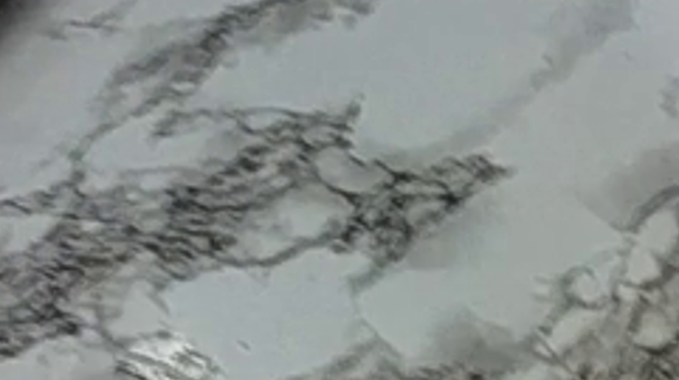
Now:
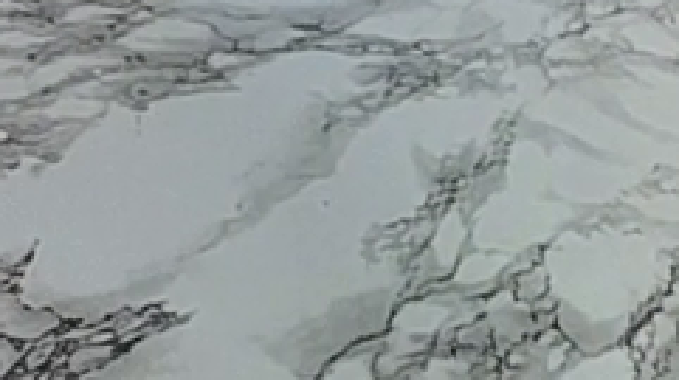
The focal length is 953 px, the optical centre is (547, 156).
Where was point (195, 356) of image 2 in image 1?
[522, 208]
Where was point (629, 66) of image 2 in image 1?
out of view
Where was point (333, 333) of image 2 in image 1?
[643, 185]
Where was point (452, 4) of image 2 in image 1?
out of view
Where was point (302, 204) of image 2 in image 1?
[606, 56]
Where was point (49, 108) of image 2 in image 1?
out of view
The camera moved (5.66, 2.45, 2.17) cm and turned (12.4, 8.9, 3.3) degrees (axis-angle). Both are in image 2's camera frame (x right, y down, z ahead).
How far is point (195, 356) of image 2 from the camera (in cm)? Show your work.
Same point in image 1: (522, 208)
Lens distortion: too large to triangulate
Estimated depth ~ 28.0 cm
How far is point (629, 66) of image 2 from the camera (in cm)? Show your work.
Same point in image 1: out of view, so can't triangulate
Estimated depth ~ 51.9 cm
